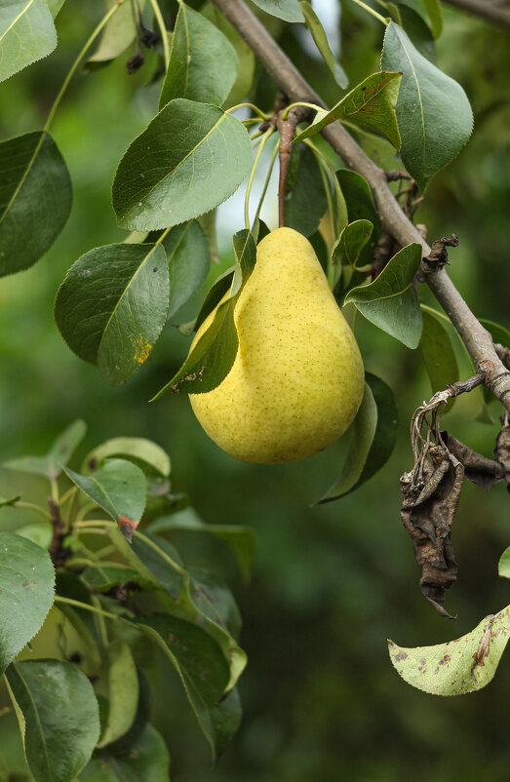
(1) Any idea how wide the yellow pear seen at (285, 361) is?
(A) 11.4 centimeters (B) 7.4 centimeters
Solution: (B)
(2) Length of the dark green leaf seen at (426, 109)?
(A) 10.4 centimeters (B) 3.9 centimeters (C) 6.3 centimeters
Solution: (C)
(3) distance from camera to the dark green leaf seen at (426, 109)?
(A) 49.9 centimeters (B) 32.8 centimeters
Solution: (A)
